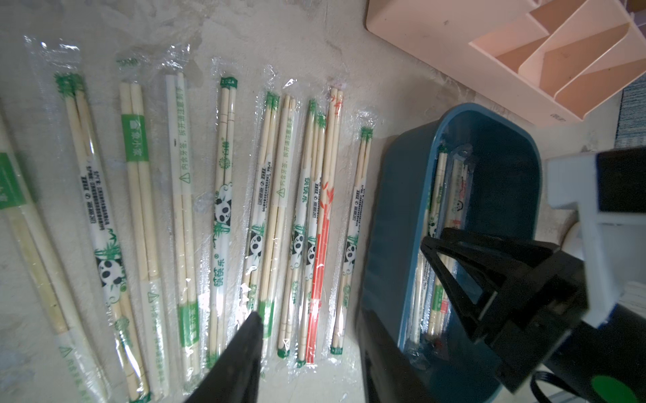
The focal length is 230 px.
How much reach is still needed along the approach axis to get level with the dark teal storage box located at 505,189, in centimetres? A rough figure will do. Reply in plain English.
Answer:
Depth-wise, along the approach, the dark teal storage box located at 505,189 lies in front of the fingers by 16 cm.
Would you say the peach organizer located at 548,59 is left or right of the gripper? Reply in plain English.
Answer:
The lateral correction needed for the peach organizer located at 548,59 is to the right.
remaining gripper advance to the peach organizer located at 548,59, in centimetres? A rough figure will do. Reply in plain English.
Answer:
Along the tool axis, the peach organizer located at 548,59 sits beyond the tool tip by 24 cm.
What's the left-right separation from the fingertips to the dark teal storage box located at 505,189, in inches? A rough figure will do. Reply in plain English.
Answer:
In the left-right direction, the dark teal storage box located at 505,189 is displaced from the claw by 8 in right.
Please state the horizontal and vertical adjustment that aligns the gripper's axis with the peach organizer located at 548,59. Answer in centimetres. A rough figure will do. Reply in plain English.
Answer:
In the gripper frame, pointing the fingers straight at the peach organizer located at 548,59 calls for a shift of 28 cm right and 10 cm up.
